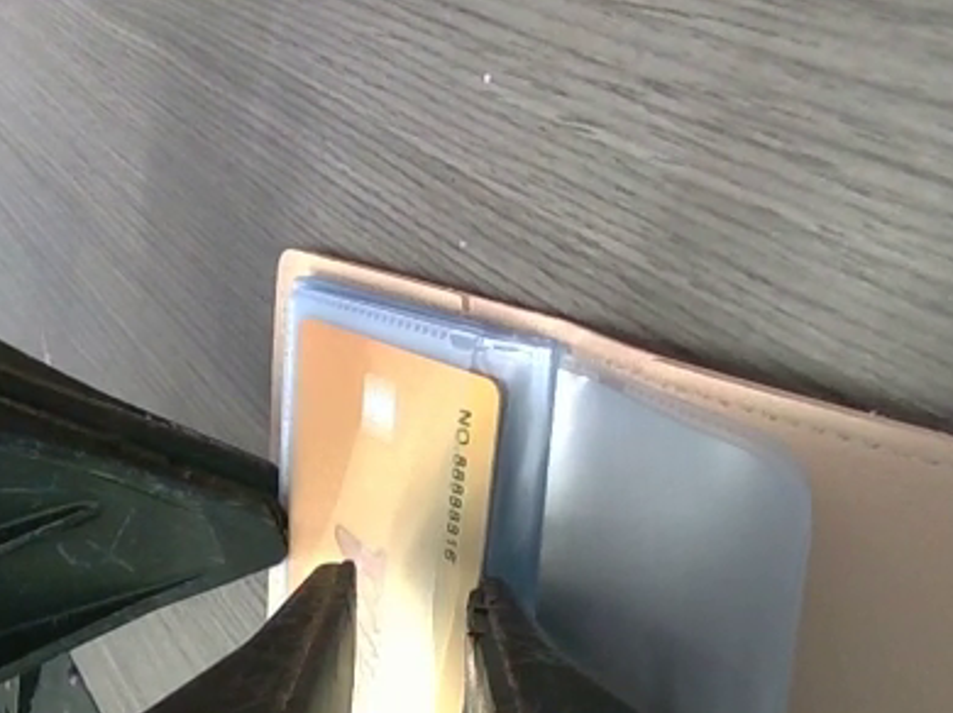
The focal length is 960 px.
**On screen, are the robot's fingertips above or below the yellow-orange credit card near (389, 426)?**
below

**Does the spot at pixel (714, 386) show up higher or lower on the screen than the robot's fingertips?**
higher

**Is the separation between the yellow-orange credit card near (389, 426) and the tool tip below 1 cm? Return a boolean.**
false

